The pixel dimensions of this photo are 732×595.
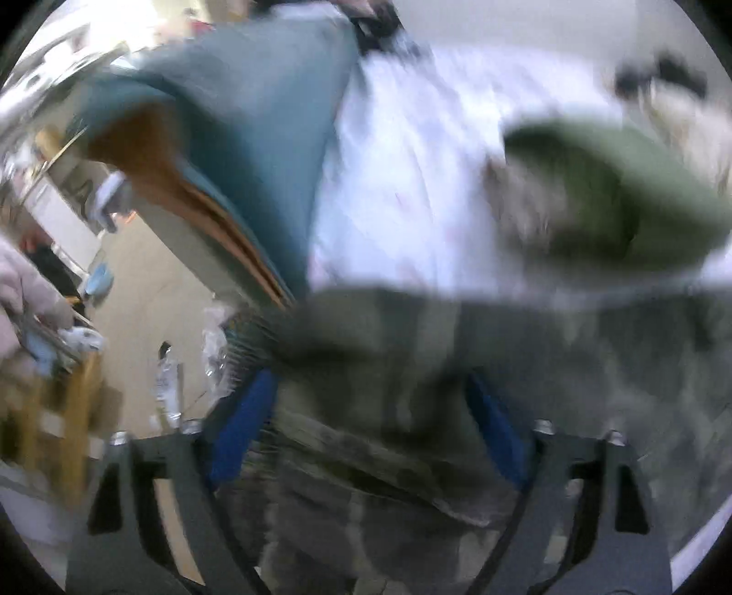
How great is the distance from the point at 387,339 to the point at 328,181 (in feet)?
0.556

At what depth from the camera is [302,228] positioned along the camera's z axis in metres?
0.199

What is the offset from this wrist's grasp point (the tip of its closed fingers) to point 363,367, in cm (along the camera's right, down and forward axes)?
(-0.2, 0.5, 1.9)

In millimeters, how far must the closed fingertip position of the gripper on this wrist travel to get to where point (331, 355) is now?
32

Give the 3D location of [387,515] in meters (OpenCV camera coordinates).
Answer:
(0.010, 0.112, 0.110)

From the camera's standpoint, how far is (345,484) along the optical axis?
12.2cm

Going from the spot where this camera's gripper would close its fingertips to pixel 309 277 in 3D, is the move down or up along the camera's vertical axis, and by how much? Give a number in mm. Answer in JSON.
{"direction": "up", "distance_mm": 47}

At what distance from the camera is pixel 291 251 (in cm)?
19.1

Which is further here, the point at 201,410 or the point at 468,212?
the point at 201,410

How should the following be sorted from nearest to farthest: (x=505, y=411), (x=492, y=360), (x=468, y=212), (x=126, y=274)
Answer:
(x=505, y=411), (x=492, y=360), (x=468, y=212), (x=126, y=274)

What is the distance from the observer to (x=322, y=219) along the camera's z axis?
22.5 cm

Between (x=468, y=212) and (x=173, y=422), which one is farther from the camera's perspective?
(x=173, y=422)

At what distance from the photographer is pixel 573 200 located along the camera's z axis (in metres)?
0.158

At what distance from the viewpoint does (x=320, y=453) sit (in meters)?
0.133

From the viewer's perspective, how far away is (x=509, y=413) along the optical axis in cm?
7.9

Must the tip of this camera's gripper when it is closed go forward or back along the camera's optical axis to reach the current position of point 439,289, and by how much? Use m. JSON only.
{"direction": "forward", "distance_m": 0.069}

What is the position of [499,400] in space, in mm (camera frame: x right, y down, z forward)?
(47, 38, 87)

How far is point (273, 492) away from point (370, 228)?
19.6cm

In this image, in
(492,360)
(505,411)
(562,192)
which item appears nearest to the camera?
(505,411)

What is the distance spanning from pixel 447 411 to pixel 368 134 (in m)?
0.300

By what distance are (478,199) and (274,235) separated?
177 millimetres

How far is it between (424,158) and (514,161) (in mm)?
97

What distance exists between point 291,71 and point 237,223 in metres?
0.144

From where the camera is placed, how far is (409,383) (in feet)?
0.470

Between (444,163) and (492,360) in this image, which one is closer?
(492,360)

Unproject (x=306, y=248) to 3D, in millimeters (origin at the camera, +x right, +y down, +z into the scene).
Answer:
(-46, -34, 207)

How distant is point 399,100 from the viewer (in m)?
0.383
